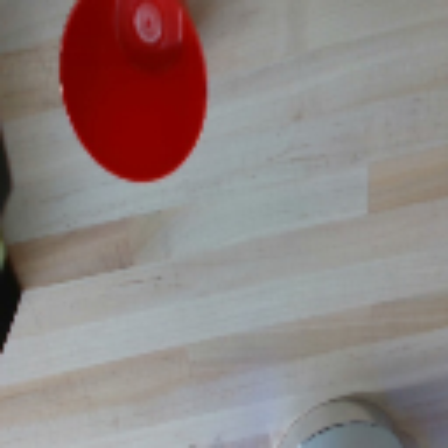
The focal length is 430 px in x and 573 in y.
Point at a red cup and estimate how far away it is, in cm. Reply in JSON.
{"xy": [134, 89], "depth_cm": 27.1}
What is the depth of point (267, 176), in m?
0.331
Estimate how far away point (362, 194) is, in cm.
34.0
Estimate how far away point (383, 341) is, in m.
0.396
